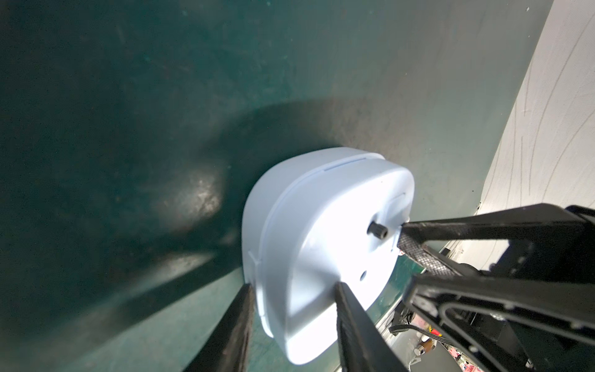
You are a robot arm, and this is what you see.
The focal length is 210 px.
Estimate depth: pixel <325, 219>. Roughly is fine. approximately 73 millimeters
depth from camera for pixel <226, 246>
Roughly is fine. approximately 93 millimeters
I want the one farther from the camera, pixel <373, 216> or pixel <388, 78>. pixel <388, 78>
